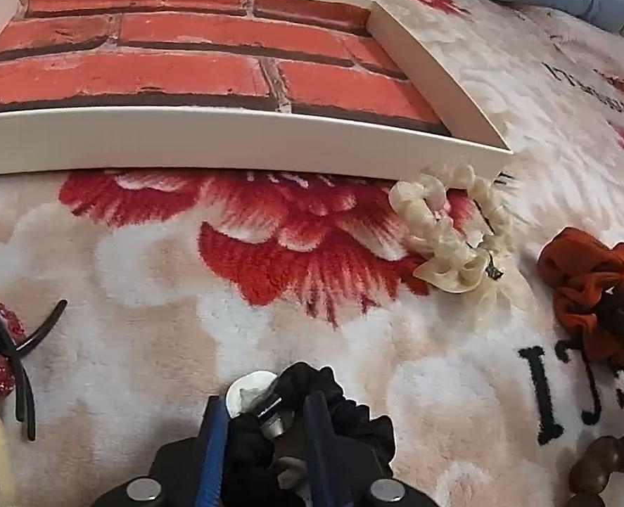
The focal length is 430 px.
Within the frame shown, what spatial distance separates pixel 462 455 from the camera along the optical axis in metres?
0.145

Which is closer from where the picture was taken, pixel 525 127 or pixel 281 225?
pixel 281 225

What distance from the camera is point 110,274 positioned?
152mm

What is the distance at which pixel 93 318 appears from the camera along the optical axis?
0.139 meters

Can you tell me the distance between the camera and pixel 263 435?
11.4 centimetres

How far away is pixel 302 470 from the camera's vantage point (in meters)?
0.103

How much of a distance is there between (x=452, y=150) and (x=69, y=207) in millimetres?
189

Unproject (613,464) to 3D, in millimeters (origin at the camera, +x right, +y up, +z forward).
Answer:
(145, -91, 148)

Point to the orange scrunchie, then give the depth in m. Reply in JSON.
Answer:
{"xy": [591, 276], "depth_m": 0.199}

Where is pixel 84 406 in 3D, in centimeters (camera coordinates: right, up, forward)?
(-7.2, -4.8, 11.8)

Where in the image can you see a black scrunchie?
[373, 434]

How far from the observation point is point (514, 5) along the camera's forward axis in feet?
2.602

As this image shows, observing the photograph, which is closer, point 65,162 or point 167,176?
point 65,162

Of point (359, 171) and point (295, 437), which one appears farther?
point (359, 171)

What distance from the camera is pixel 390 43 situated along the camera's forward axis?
0.349 meters

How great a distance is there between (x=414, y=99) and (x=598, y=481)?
27.3 centimetres

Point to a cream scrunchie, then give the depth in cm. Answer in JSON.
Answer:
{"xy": [454, 247], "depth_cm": 17.8}

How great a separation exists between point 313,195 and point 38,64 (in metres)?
0.199

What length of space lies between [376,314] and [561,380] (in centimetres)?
10.4

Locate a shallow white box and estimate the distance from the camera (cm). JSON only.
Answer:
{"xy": [193, 154], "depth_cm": 18.6}

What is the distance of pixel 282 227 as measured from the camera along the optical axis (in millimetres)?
190
